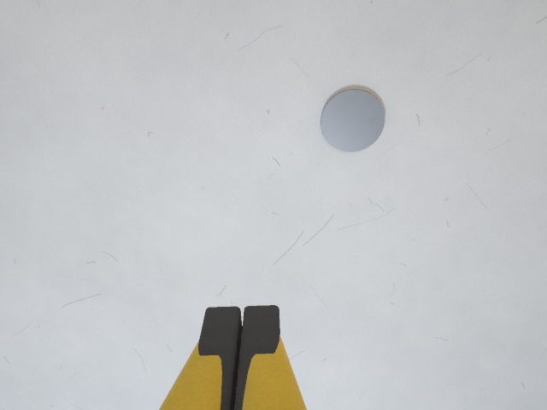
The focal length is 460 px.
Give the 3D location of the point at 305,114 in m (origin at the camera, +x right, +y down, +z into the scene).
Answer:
(0.013, -0.036, 0.184)

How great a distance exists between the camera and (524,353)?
238 millimetres

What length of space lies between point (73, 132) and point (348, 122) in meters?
0.111

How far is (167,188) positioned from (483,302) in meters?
0.158

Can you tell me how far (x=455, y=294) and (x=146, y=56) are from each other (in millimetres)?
174

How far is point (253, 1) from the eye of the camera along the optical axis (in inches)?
6.54

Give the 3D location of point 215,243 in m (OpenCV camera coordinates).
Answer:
(-0.026, 0.018, 0.212)

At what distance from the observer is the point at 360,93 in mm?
178

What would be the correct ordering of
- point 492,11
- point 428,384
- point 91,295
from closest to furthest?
point 492,11 < point 91,295 < point 428,384

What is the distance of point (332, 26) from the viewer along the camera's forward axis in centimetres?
16.9

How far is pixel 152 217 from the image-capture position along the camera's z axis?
20.7 cm

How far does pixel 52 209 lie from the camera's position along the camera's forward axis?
0.206 metres

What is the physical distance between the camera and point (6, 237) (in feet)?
0.699

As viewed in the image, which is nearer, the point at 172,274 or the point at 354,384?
the point at 172,274

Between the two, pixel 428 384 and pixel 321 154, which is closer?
pixel 321 154

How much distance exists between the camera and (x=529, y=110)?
0.596ft
